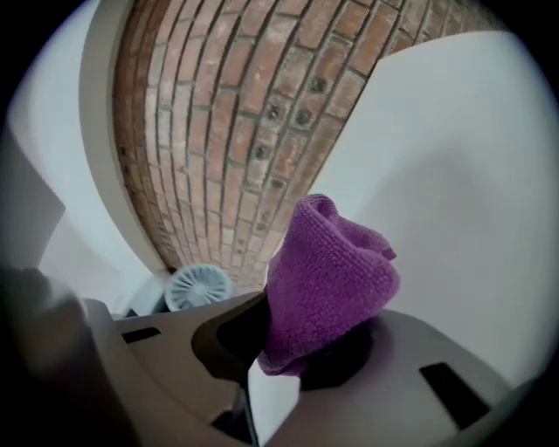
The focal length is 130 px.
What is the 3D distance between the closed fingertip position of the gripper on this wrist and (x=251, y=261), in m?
0.554

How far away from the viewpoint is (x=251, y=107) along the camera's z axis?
0.220m

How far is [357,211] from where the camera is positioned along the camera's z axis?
20.1 centimetres

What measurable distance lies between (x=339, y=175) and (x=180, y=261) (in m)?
0.970

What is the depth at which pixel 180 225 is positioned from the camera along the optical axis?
48.3 cm

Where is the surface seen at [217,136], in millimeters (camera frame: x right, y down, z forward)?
(-157, -215, 261)

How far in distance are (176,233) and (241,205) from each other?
0.398 m

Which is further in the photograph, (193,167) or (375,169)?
(193,167)

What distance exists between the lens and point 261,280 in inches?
31.06

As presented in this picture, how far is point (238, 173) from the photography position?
12.87 inches

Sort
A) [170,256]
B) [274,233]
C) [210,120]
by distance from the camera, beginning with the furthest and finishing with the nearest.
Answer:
1. [170,256]
2. [274,233]
3. [210,120]

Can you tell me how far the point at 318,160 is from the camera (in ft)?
0.959

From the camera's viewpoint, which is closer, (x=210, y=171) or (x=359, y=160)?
(x=359, y=160)

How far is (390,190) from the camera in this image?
0.498 feet

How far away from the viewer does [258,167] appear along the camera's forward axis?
12.36 inches

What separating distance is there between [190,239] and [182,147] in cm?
41.9

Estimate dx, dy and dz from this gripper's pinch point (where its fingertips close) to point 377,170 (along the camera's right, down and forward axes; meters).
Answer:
(0.151, -0.138, 0.061)

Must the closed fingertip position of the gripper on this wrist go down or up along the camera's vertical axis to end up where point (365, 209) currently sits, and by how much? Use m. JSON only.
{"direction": "up", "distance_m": 0.080}

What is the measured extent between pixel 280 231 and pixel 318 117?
35.8 cm

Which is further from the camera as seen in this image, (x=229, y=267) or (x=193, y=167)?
(x=229, y=267)

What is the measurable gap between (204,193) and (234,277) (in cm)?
59.5

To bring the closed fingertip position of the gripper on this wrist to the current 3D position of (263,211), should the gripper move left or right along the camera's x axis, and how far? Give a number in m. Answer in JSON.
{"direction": "left", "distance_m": 0.054}

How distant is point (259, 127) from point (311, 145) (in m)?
0.122

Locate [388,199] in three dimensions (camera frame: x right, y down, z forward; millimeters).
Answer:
(149, -38, 156)

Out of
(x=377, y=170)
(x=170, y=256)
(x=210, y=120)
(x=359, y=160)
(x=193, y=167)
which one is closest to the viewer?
(x=377, y=170)

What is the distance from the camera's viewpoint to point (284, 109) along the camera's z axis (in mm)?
222

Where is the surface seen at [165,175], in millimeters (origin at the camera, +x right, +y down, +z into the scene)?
(-376, -165, 326)
